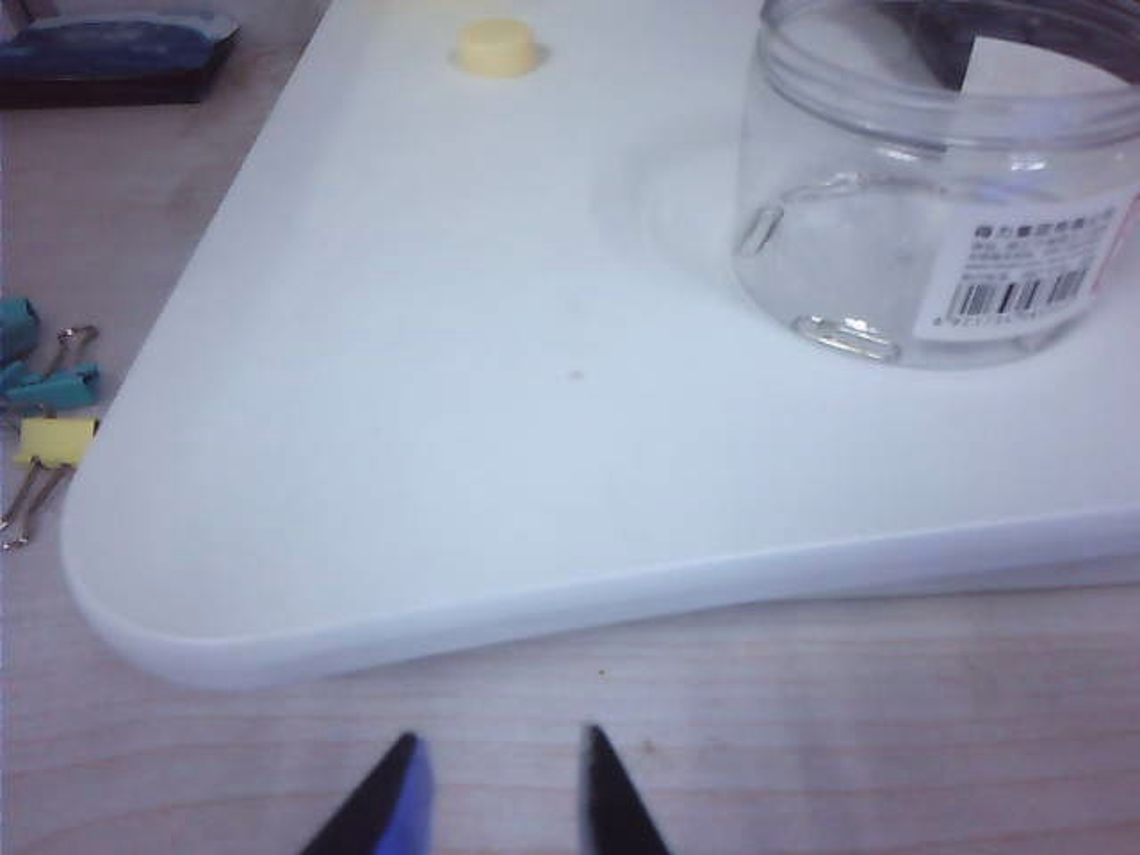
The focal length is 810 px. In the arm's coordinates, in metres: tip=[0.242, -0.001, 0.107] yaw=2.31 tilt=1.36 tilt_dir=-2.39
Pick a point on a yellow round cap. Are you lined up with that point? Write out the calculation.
Yellow round cap: pixel (496, 45)
Where the gripper would land if lowered vertically: below the image
Gap right in the image ~ -0.033 m
Gap up in the image ~ 0.309 m
Image right, in the arm's axes = (cos(yaw), sin(yaw)) = (cos(2.31), sin(2.31)) = (-0.674, 0.739)
Image up, in the arm's axes = (-sin(yaw), cos(yaw)) = (-0.739, -0.674)
Move = gap right * image right + gap up * image up = -0.033 * (-0.674, 0.739) + 0.309 * (-0.739, -0.674) = (-0.206, -0.233) m
Target = tip + move = (0.242, -0.001) + (-0.206, -0.233) = (0.036, -0.234) m
Length of the move = sqrt((-0.206)**2 + (-0.233)**2) = 0.311 m
Lined up (within 0.02 m)? 0.311 >= 0.02, so no
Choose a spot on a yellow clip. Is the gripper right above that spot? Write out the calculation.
Yellow clip: pixel (57, 444)
Where the gripper would land if lowered vertically: below the image
Gap right in the image ~ -0.175 m
Gap up in the image ~ 0.154 m
Image right, in the arm's axes = (cos(yaw), sin(yaw)) = (cos(2.31), sin(2.31)) = (-0.674, 0.739)
Image up, in the arm's axes = (-sin(yaw), cos(yaw)) = (-0.739, -0.674)
Move = gap right * image right + gap up * image up = -0.175 * (-0.674, 0.739) + 0.154 * (-0.739, -0.674) = (0.004, -0.233) m
Target = tip + move = (0.242, -0.001) + (0.004, -0.233) = (0.246, -0.234) m
Length of the move = sqrt(0.004**2 + (-0.233)**2) = 0.233 m
Lined up (within 0.02 m)? 0.233 >= 0.02, so no
